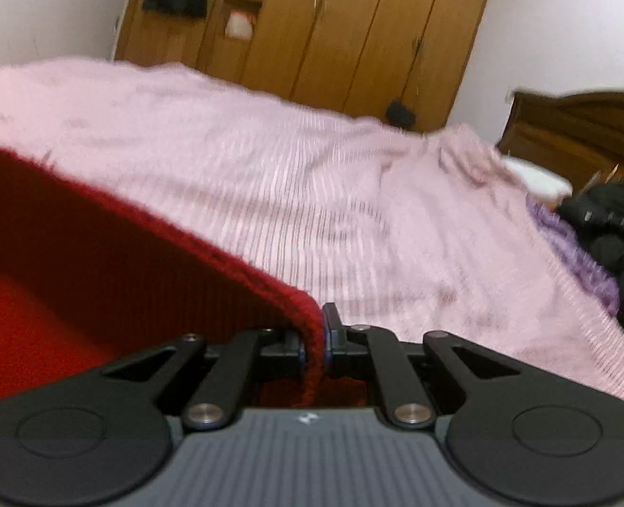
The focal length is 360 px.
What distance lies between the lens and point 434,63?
220.2cm

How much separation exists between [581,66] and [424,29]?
4.439 ft

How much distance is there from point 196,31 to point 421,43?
1.882 metres

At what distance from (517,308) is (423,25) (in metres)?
2.475

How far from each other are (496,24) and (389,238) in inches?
93.16

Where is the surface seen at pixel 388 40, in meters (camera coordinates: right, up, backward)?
(0.538, 1.480, -2.134)

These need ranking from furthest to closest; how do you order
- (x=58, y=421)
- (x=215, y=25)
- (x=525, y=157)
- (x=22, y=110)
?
(x=215, y=25) → (x=525, y=157) → (x=22, y=110) → (x=58, y=421)

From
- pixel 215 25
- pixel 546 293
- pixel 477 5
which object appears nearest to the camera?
pixel 546 293

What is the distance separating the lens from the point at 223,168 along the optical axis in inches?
16.55

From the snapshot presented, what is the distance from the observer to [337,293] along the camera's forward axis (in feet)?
0.947

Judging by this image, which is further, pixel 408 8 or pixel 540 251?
pixel 408 8

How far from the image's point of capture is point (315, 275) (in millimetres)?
302

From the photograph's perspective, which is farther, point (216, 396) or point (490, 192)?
point (490, 192)

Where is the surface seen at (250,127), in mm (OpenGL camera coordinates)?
(-124, 255, -684)

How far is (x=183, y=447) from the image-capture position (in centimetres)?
5.0

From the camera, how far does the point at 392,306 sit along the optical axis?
0.930ft

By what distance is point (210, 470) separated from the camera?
0.045 m

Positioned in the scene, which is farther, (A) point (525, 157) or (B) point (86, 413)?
(A) point (525, 157)

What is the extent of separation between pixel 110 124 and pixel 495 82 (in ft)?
6.962

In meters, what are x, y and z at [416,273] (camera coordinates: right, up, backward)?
(0.105, -0.021, -0.347)

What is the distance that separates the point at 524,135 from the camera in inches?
51.64

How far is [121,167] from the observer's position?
0.353 metres

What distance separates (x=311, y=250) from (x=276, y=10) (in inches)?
94.63
